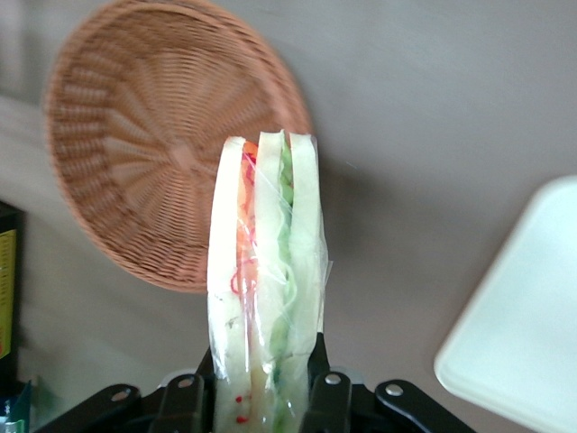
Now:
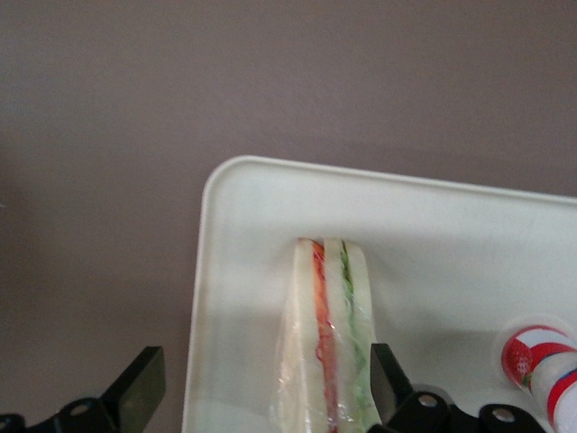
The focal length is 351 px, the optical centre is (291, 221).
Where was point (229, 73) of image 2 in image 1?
out of view
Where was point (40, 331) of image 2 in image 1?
[351, 263]
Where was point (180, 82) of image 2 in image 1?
[552, 110]
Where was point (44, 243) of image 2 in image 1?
[380, 203]
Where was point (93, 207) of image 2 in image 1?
[432, 187]
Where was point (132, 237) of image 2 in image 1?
[455, 217]
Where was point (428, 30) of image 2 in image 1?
out of view
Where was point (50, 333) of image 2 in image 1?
[359, 266]
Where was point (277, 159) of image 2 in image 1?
out of view
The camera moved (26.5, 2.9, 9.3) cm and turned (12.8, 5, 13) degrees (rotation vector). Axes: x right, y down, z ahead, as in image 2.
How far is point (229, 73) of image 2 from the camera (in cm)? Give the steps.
In image 1: out of view, so can't triangulate
Estimated depth: about 25.0 cm
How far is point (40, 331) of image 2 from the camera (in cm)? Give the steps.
In image 1: (351, 263)
Lens distortion: small
With the camera's turn undone = (351, 263) rotated by (-12.8, -5, -13) degrees = (339, 332)
Shift in x = 339 - 40 = 299 px
Pixels from centre = 339 - 291 = 48 px
Depth = (focal length * move right - pixels from centre * move ahead) / shift = (351 * 26.5 - 48 * 9.3) / 299 = (9301.5 - 446.4) / 299 = 8855.1 / 299 = 29.6 cm
